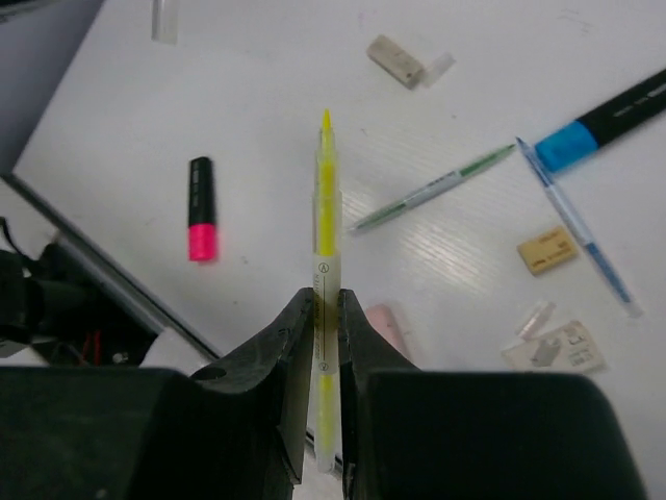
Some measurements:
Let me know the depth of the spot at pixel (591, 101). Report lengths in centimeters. 30 centimeters
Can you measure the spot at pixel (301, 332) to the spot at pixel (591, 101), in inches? 12 inches
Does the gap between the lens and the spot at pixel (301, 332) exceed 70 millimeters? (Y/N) Y
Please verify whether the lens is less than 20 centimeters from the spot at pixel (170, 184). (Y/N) N
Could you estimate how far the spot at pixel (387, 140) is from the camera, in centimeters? 35 centimeters
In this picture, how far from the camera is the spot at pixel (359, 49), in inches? 15 inches
